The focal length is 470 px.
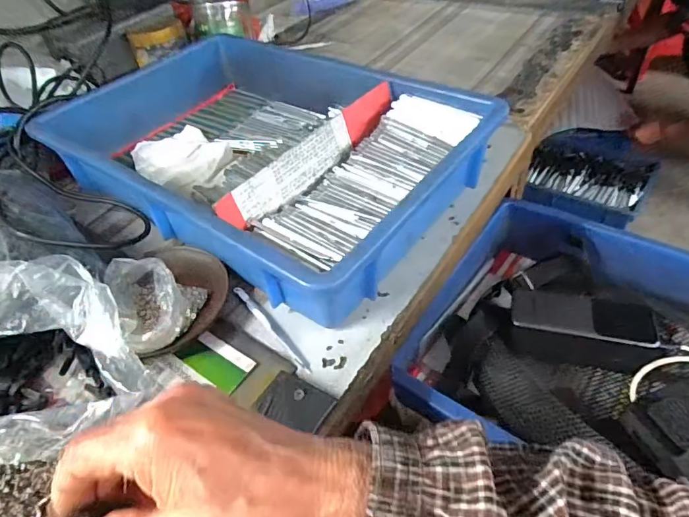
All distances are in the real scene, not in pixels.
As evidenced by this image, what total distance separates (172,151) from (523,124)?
422 millimetres

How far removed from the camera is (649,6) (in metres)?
1.753

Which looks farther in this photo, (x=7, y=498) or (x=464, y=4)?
(x=464, y=4)

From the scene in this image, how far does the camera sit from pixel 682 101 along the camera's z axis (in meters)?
1.818

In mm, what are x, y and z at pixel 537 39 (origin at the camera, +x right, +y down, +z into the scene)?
(306, -348, 741)

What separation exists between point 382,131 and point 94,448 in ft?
1.236

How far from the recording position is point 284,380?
332mm

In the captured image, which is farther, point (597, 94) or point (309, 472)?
point (597, 94)

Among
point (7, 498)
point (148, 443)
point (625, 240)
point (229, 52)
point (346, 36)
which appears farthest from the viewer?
point (346, 36)

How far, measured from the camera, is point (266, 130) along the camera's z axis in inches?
23.03

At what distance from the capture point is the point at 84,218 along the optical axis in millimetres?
485

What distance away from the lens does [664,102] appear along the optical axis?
1.864 m

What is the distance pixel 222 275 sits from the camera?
0.401 meters

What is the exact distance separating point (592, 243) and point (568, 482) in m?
0.366

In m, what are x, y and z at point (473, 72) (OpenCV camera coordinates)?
(0.189, -0.273, 0.684)

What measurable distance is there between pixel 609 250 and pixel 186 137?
1.664 ft

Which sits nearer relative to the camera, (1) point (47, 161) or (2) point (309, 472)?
(2) point (309, 472)

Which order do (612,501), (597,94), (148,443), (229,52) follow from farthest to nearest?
1. (597,94)
2. (229,52)
3. (612,501)
4. (148,443)

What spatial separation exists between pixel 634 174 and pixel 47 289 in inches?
62.74

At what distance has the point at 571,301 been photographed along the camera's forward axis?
1.539 ft

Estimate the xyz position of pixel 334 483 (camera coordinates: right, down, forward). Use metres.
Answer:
(-0.004, 0.092, 0.191)

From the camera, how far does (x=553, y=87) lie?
63.2 cm

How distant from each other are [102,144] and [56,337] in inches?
10.72
